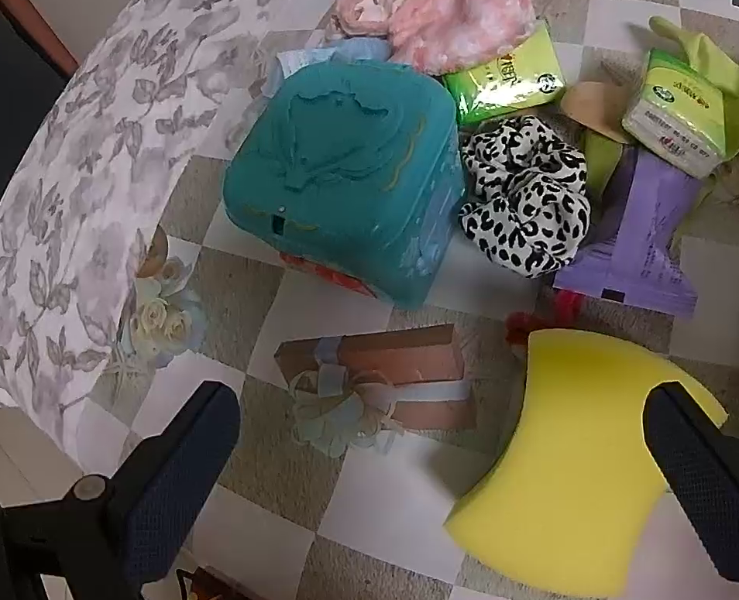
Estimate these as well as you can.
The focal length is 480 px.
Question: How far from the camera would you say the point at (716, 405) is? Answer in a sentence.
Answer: The point at (716, 405) sits 130 mm from the camera.

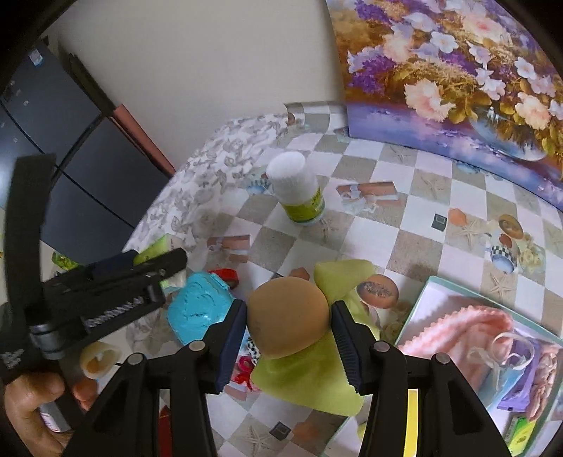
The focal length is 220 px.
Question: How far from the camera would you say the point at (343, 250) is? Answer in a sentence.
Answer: The point at (343, 250) sits 278 mm from the camera.

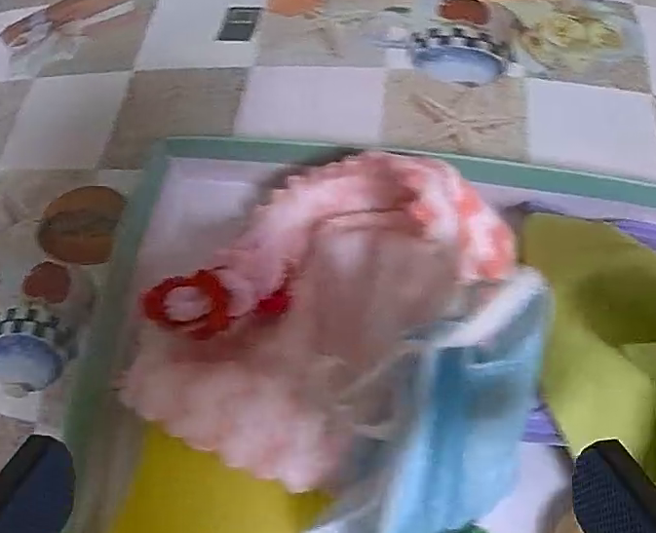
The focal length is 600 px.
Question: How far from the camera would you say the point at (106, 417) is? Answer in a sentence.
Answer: The point at (106, 417) sits 228 mm from the camera.

